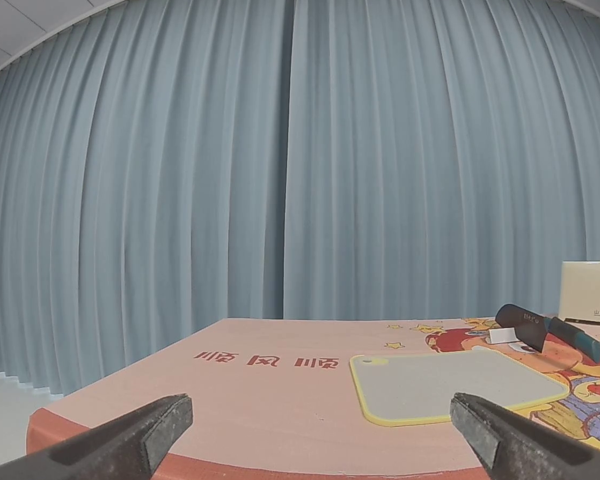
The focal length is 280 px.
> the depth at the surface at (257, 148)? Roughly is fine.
124 cm.
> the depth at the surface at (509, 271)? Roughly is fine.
103 cm.
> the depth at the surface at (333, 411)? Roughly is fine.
25 cm.
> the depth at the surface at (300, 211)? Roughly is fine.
118 cm.
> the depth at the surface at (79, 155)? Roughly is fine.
134 cm.
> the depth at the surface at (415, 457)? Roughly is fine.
16 cm.
